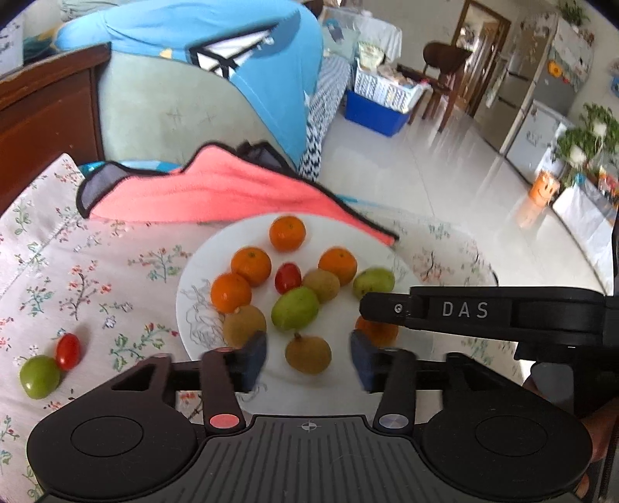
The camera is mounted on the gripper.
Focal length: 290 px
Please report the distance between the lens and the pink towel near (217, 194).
approx. 278 millimetres
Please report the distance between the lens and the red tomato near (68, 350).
approx. 142 millimetres
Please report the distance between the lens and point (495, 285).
approx. 316 millimetres
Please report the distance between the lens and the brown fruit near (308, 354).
approx. 179 millimetres
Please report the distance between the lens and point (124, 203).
approx. 244 millimetres
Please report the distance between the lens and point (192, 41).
approx. 243 millimetres
